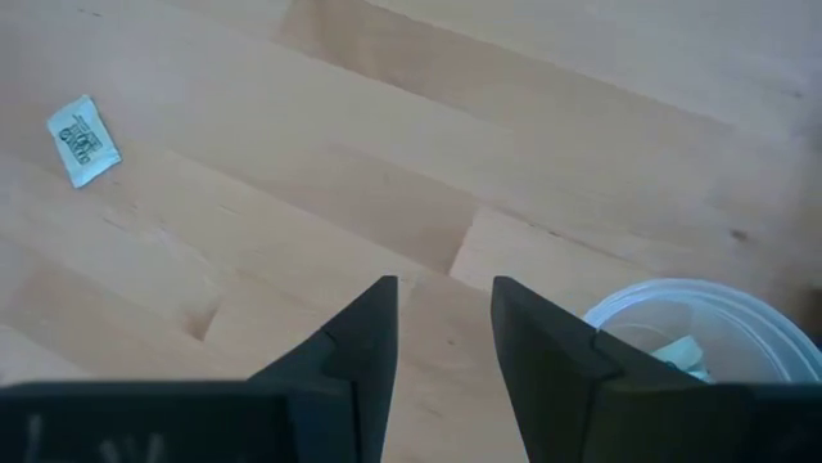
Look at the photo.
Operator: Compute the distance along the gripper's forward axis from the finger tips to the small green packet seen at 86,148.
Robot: About 18.4 centimeters along the axis.
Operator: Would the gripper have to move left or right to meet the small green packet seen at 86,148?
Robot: Left, judging by the image.
